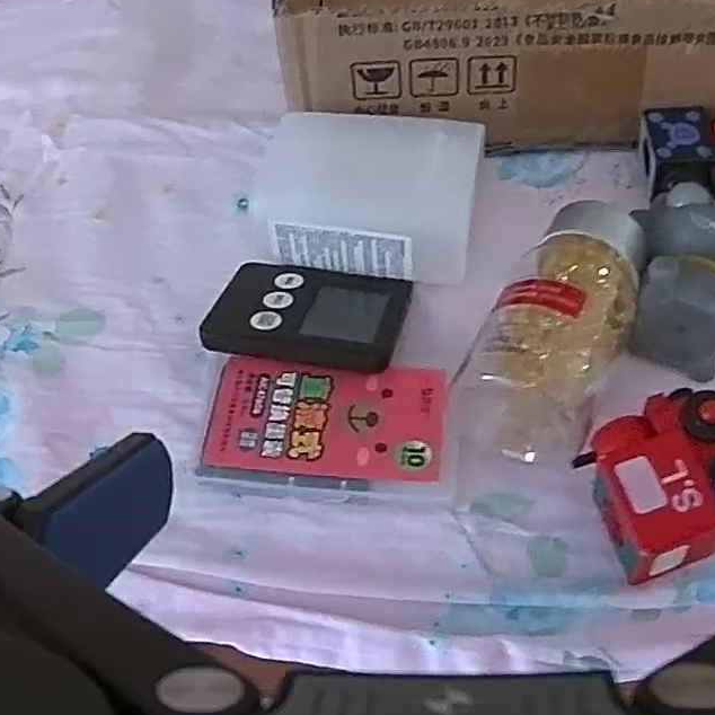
(1) If the red toy truck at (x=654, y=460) slides right in the image, does the sideways gap between it and the black timer get smaller?
Solution: No.
(2) Which side should I shove the red toy truck from, right or left, so it slides out of the frame across the closer side edge?
Solution: Left.
(3) Reading the photo right to left like a line of Arabic text, do you come to the cardboard box at (x=478, y=12) after or before the photo's centre?
Solution: Before.
(4) Of two statements, 'the cardboard box at (x=478, y=12) is left of the centre' and 'the cardboard box at (x=478, y=12) is right of the centre', which is true, the second or the first?
Solution: The second.
